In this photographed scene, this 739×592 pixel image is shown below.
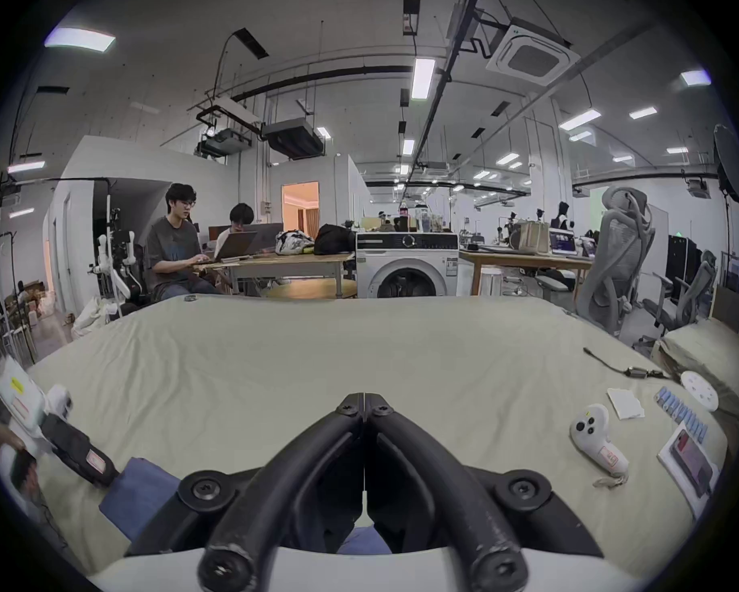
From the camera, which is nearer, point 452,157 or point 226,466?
point 226,466

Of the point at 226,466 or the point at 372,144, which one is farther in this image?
the point at 372,144

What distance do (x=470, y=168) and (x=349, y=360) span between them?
8671mm

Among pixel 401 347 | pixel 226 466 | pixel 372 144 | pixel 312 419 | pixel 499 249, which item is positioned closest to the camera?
pixel 226 466

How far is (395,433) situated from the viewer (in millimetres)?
75

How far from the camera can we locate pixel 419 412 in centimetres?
32.6

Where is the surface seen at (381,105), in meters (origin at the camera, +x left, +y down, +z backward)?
(-0.418, -5.886, -5.487)

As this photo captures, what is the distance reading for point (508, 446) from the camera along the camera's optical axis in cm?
23.2

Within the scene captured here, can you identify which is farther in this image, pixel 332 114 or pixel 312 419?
pixel 332 114

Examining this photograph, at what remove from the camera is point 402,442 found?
0.229ft

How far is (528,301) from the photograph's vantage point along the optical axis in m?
0.888

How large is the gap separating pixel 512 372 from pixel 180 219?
201.2cm

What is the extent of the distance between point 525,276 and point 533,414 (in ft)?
15.783

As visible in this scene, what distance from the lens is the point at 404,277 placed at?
4.313 ft

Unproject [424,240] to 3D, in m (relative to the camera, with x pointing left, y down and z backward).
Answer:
(-0.304, -0.308, -1.221)

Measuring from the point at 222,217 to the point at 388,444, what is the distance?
632.4 centimetres

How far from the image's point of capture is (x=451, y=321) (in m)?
0.692

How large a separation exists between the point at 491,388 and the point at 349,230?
1081 mm

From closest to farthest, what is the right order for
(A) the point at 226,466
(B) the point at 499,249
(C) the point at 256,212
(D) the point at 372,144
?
1. (A) the point at 226,466
2. (B) the point at 499,249
3. (C) the point at 256,212
4. (D) the point at 372,144

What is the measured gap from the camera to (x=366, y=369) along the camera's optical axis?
0.454 metres

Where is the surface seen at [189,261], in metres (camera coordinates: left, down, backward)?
(1.179, -0.224, -1.187)

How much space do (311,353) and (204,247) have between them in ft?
16.541

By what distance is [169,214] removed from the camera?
45.37 inches
